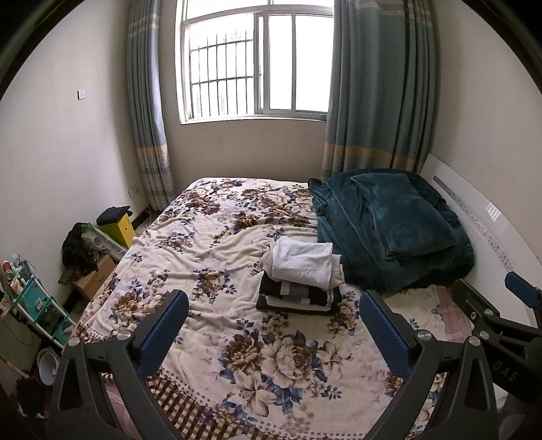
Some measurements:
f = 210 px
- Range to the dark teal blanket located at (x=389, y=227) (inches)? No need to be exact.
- I'd say 34 in.
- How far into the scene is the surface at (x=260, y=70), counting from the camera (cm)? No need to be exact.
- Close to 146 cm.
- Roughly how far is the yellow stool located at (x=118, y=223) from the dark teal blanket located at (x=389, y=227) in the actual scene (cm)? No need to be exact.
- Approximately 197 cm.
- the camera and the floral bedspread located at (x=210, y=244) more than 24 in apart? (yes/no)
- Yes
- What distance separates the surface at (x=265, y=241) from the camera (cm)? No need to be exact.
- I'd say 109 cm.
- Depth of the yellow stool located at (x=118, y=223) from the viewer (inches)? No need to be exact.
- The depth is 57 in.
